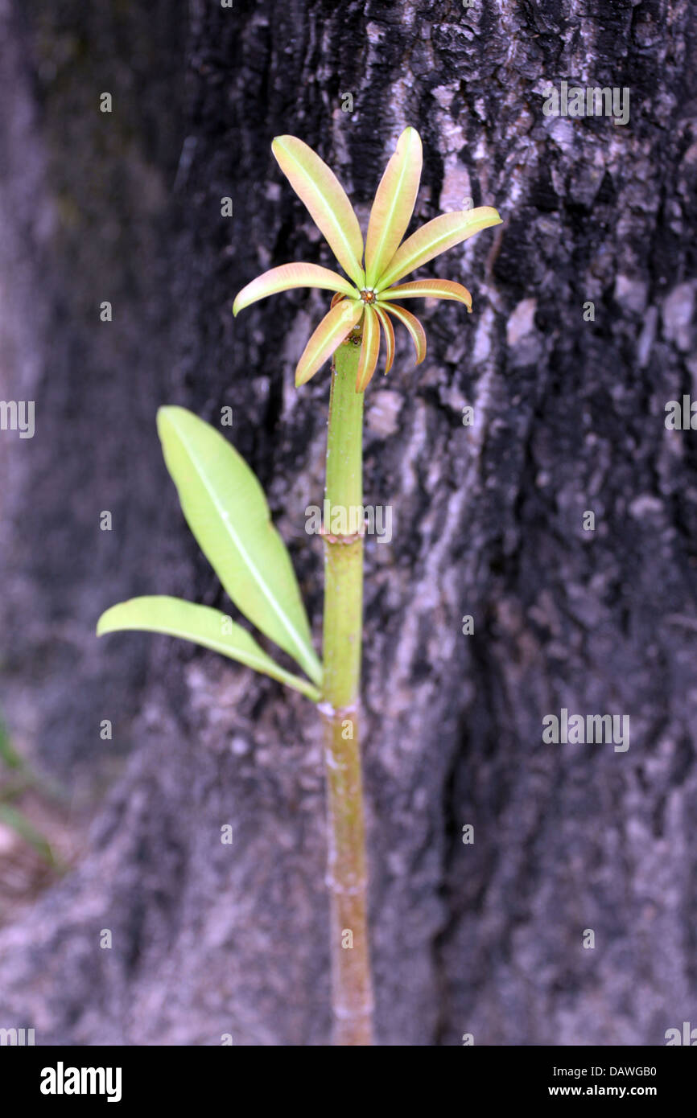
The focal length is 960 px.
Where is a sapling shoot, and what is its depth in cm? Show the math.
Pixel: (258, 544)
Edge pixels: (332, 174), (339, 1040)
Size in the image = sqrt((339 - 332)**2 + (1040 - 174)**2) = 866 px
True size ~ 20.9 cm
Depth = focal length * true size / size in the image = 960 * 20.9 / 866 = 23.2 cm
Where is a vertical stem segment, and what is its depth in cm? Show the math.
Pixel: (347, 709)
Edge pixels: (341, 346), (347, 1044)
Size in the image = sqrt((347 - 341)**2 + (1044 - 346)**2) = 698 px
True size ~ 17.1 cm
Depth = focal length * true size / size in the image = 960 * 17.1 / 698 = 23.5 cm
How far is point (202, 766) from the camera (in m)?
0.302
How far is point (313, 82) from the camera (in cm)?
22.8
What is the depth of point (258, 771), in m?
0.294
